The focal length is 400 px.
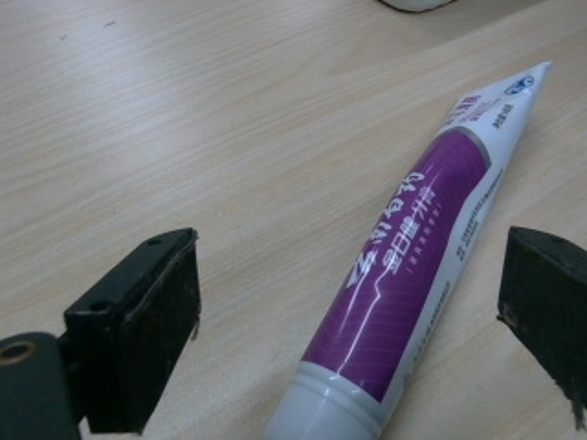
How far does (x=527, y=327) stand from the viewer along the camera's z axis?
82mm

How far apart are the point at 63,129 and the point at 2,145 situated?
1.20 inches

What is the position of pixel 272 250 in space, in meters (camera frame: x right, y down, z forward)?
(-0.008, 0.012, 0.160)

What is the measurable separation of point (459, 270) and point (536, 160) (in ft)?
0.285

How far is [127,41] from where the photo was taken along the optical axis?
282mm

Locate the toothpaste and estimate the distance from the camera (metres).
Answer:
[417, 248], 0.122 metres

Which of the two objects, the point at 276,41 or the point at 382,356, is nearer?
the point at 382,356

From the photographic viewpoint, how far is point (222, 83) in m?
0.236

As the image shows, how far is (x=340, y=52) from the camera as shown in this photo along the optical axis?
0.247 metres

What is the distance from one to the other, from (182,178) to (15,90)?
145 millimetres

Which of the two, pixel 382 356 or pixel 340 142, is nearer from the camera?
pixel 382 356

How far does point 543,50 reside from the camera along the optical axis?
234mm

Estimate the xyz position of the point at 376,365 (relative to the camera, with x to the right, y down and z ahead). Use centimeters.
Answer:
(2.2, 3.9, 10.5)

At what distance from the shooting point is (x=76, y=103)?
0.237 metres

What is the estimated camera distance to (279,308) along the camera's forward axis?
145mm

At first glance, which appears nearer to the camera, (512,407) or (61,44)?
(512,407)

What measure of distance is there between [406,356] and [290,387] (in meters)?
0.034

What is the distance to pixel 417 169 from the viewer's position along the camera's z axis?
144 millimetres
